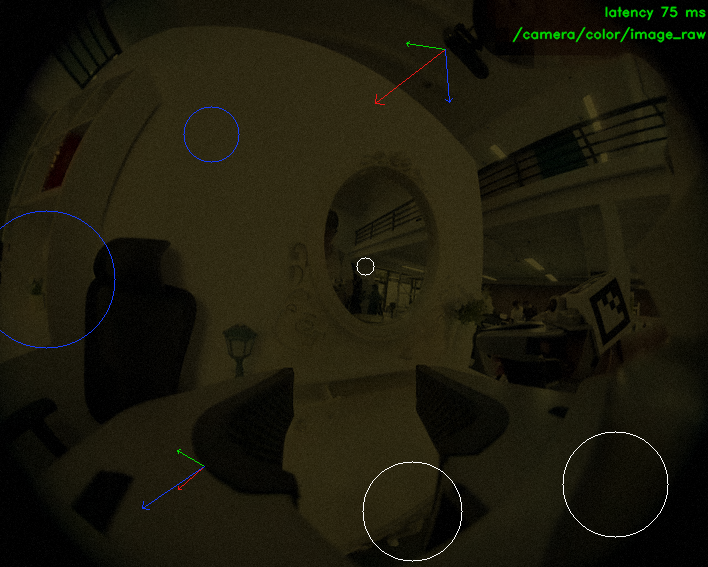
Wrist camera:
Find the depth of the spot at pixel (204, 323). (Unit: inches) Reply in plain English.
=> The photo places the spot at pixel (204, 323) at a depth of 16.9 in.
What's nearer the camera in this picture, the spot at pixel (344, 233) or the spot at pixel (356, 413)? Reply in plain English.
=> Looking at the spot at pixel (344, 233) and the spot at pixel (356, 413), the camera sits closer to the spot at pixel (356, 413).
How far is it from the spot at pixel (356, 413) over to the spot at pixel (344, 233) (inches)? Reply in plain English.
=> The spot at pixel (344, 233) lies at a distance from the spot at pixel (356, 413) of about 20.6 in.
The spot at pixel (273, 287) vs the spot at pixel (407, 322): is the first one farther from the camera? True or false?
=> False.
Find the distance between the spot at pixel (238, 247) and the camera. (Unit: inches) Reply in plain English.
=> The spot at pixel (238, 247) appears at a camera distance of 18.6 in.
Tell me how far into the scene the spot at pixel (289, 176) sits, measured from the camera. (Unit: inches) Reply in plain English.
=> Seen from the camera, the spot at pixel (289, 176) lies at a depth of 18.8 in.
